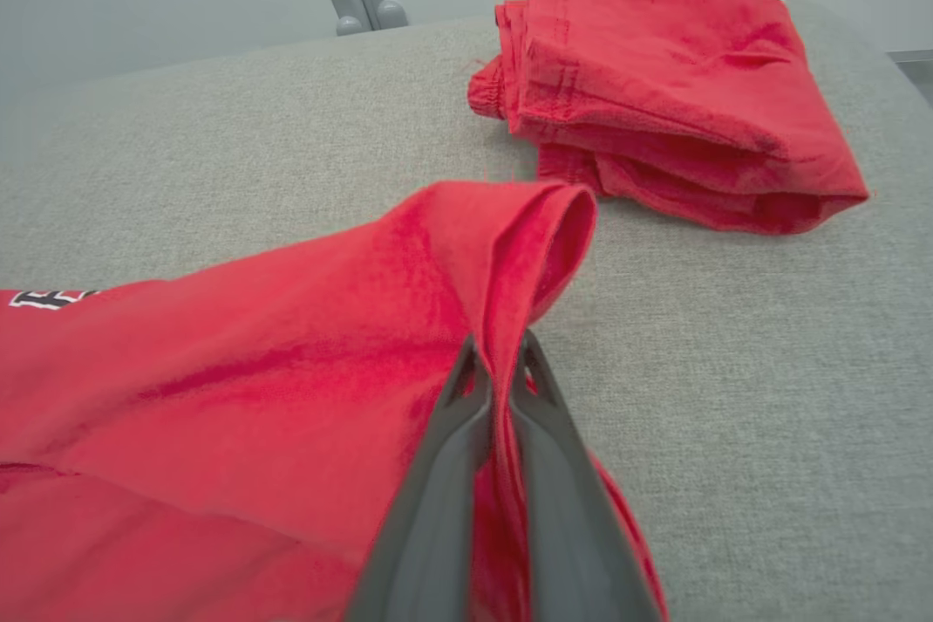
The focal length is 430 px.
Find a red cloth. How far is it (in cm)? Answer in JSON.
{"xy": [652, 84], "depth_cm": 14.7}
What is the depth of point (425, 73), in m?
0.270
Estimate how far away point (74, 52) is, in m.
0.600
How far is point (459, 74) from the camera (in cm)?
26.4
